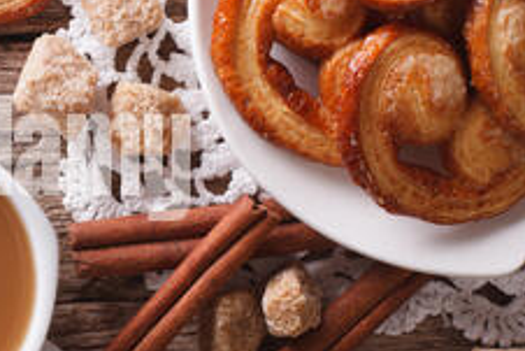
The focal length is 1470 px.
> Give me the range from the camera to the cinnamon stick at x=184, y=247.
about 41 centimetres
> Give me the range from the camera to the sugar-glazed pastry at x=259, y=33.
about 38 centimetres
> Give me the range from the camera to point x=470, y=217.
about 38 centimetres
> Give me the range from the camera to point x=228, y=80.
about 38 centimetres
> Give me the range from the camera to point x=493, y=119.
about 37 centimetres
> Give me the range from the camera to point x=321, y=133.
about 38 centimetres
